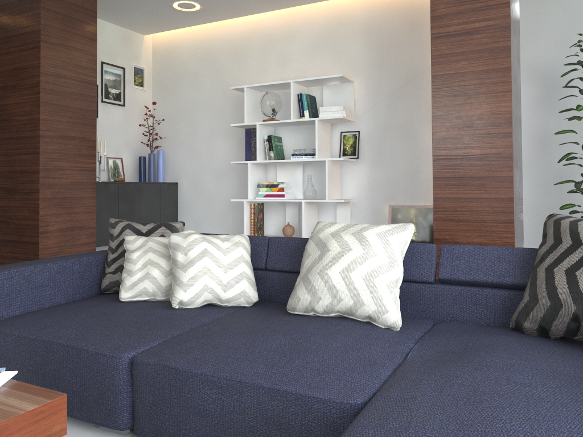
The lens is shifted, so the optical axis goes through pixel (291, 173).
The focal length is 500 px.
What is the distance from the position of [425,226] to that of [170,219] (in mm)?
2647

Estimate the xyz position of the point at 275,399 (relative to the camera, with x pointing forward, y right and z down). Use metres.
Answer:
(1.42, -0.05, 0.64)

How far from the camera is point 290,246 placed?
8.04ft

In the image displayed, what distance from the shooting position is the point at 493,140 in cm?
293

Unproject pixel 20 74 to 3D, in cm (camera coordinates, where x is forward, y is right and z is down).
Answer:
(406, -219, -80)

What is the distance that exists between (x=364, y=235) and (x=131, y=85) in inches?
159

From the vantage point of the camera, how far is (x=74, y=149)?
13.8 feet

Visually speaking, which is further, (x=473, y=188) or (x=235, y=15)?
(x=235, y=15)

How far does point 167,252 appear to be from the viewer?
248 cm

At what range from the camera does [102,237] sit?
452cm

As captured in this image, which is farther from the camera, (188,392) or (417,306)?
(417,306)

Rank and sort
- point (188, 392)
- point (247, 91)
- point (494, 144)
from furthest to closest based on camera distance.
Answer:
point (247, 91)
point (494, 144)
point (188, 392)

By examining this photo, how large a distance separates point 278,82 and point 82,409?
332 centimetres

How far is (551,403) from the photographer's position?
119 centimetres

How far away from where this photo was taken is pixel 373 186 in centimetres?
447

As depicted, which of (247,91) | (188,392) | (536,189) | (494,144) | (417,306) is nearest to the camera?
(188,392)

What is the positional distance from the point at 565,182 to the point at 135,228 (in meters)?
2.61

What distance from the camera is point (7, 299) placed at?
219 centimetres

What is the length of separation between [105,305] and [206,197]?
305 centimetres

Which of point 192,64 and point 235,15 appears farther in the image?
point 192,64

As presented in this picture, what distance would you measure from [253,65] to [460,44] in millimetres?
2499

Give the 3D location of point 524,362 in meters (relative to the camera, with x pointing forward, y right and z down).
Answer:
(1.46, 0.68, 0.55)

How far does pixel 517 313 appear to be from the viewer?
1839mm
